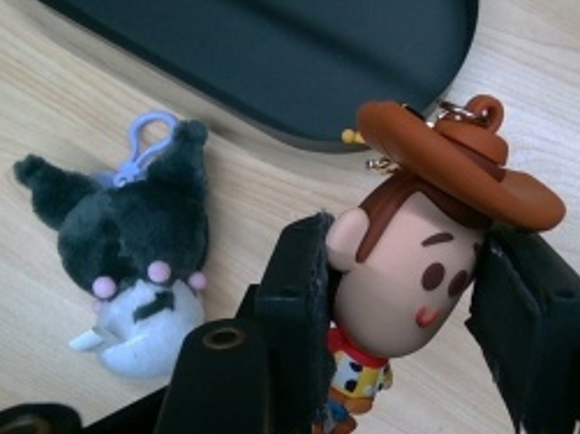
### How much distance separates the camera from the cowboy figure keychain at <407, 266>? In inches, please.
The cowboy figure keychain at <407, 266> sits about 3.4 in away.

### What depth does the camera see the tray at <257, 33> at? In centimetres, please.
Maybe 30.1 cm.

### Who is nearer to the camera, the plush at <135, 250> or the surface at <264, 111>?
It's the plush at <135, 250>.

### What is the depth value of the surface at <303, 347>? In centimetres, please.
Around 7.4 cm.

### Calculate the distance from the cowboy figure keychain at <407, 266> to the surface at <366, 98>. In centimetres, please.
Roughly 21.7 cm.

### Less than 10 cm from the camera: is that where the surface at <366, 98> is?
no

